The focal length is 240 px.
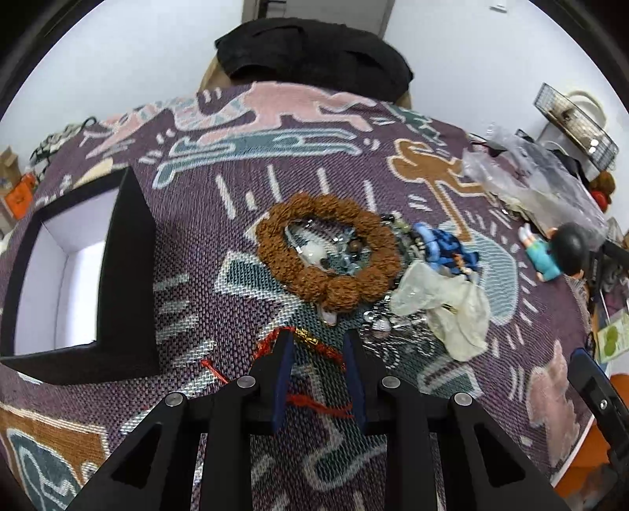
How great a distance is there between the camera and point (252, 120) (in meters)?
0.262

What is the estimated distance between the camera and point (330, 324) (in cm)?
13.4

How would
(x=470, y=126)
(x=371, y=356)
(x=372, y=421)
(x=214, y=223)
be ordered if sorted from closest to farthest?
(x=372, y=421) → (x=371, y=356) → (x=214, y=223) → (x=470, y=126)

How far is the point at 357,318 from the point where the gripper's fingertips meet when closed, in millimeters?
30

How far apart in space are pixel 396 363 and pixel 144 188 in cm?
25.4

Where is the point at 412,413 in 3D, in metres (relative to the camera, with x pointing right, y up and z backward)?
(0.029, -0.042, -0.059)

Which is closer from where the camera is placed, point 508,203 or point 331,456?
point 331,456

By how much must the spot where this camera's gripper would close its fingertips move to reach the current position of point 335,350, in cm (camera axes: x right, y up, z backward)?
(1.1, -0.9, -0.2)

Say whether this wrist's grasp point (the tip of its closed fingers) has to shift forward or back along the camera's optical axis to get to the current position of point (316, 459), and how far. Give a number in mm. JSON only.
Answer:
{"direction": "back", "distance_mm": 31}

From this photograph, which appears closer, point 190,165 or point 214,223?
point 214,223

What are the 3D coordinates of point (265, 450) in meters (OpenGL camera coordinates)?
(-0.026, -0.091, -0.098)

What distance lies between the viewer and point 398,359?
136mm

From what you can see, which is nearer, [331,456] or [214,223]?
[331,456]

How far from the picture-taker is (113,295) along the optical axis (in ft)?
0.254

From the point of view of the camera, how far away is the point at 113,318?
7.3 centimetres

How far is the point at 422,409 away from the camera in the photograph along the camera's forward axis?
61mm

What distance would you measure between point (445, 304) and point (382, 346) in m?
0.052

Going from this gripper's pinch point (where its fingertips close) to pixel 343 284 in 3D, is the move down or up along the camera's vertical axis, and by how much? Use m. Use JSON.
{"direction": "up", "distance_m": 0.029}

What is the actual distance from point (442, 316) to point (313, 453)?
0.372ft

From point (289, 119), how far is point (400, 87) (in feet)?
1.180

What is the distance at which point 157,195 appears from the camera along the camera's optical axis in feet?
0.570

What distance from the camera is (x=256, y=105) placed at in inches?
10.92

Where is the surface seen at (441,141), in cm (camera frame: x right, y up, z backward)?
(21.5, 22.7, -33.2)

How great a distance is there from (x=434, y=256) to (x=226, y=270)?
0.138 meters

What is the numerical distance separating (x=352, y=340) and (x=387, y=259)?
0.056 m

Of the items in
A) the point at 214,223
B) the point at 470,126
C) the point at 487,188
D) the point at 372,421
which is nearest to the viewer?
the point at 372,421

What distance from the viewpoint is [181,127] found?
0.241 m
